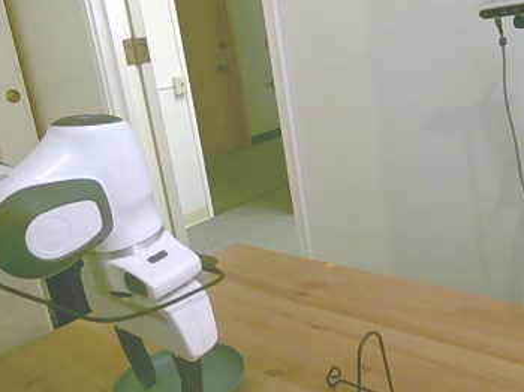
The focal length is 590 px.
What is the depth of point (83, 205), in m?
0.528
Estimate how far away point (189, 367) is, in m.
0.643
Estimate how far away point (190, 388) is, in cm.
65.5
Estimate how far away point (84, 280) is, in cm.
69.2
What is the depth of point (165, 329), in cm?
61.0
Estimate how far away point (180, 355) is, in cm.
62.6
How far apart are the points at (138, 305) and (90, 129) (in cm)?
20.4
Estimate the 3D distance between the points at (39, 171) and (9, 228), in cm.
5.9
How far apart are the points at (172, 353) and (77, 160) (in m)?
0.236
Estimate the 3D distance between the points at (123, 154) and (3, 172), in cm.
10.9
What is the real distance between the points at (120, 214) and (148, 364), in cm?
24.1
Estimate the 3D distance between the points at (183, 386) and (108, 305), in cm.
12.8
